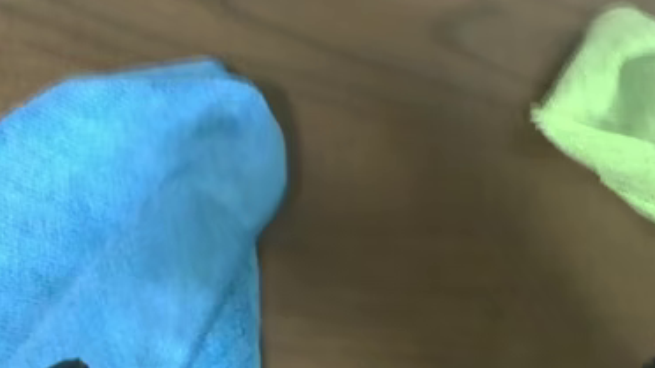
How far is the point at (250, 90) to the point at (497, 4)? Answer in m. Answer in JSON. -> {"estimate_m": 0.176}
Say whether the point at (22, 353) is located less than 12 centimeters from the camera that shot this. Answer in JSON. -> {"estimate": false}
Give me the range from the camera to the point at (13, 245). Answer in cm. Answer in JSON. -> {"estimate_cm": 21.9}
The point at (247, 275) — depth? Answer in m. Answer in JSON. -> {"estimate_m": 0.236}
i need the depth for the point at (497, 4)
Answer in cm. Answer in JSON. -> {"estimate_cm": 34.6}
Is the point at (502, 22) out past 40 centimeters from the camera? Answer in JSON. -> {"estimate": false}
